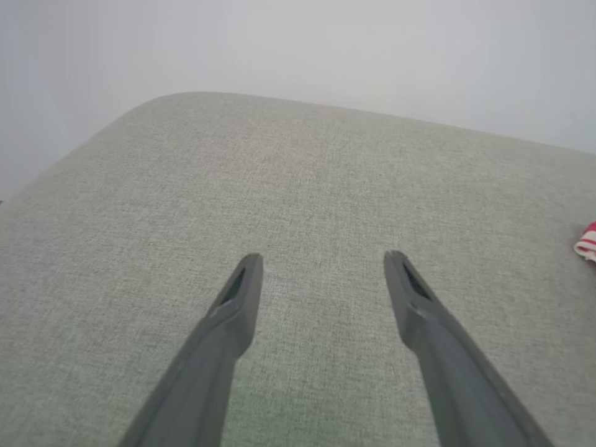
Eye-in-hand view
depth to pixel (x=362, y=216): 21.2 centimetres.
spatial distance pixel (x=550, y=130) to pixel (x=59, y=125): 90.7 centimetres.
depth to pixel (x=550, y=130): 47.8 centimetres.
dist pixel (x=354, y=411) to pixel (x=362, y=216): 12.0 centimetres.
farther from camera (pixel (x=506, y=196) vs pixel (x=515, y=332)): Pixel (x=506, y=196).
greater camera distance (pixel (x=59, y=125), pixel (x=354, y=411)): Pixel (x=59, y=125).
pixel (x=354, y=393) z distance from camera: 14.0 centimetres.
